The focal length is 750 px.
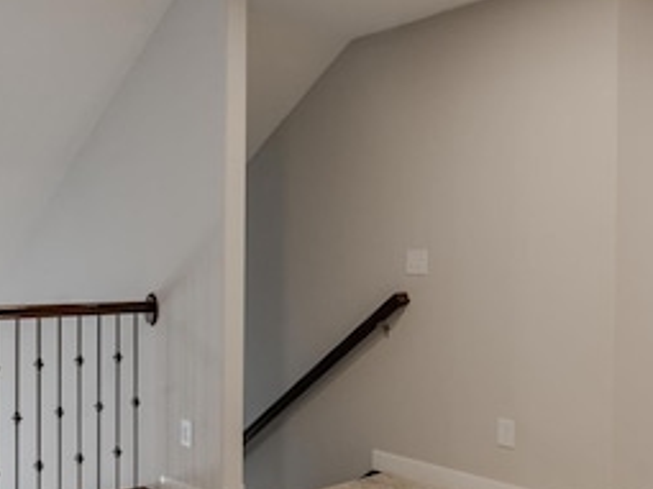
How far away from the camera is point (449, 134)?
377cm

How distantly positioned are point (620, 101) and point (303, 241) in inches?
73.1

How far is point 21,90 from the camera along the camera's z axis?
12.3 feet

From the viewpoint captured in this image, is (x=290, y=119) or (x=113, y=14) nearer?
(x=113, y=14)

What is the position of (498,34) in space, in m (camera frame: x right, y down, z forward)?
(0.76, -0.95, 3.61)

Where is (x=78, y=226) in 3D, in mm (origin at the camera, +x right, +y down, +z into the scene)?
(-1475, -105, 4281)

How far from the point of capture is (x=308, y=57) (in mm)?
4207

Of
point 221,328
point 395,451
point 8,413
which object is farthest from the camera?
point 8,413

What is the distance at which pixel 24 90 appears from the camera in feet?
12.3

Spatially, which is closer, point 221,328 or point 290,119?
point 221,328

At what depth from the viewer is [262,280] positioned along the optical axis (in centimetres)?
469

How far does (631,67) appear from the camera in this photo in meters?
3.35

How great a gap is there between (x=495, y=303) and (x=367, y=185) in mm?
972

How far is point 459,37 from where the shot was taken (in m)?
3.75

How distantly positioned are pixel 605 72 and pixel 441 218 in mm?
954

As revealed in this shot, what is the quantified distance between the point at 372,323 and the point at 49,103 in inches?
81.7

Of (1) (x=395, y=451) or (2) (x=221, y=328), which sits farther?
(1) (x=395, y=451)

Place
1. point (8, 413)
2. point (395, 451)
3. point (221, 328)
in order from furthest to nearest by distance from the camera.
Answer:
point (8, 413) → point (395, 451) → point (221, 328)

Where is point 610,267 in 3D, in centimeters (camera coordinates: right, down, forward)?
(113, 10, 324)

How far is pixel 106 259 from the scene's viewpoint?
4039mm

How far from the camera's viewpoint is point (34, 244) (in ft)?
15.5

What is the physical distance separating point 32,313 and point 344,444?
1.91 metres

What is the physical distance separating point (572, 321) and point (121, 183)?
230cm
